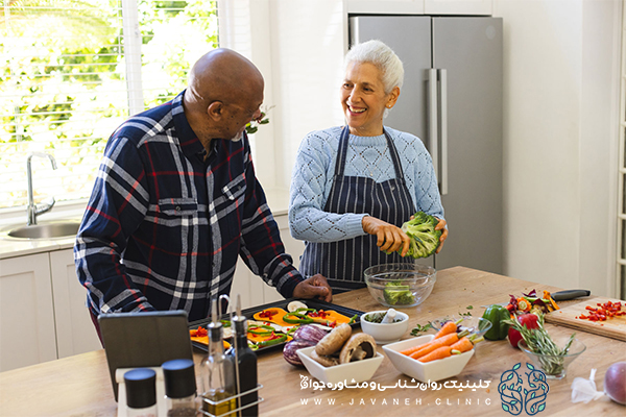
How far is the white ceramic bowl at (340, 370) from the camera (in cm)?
132.5
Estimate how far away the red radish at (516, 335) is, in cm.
152.8
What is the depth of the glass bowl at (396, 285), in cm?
186.9
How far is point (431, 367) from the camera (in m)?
1.35
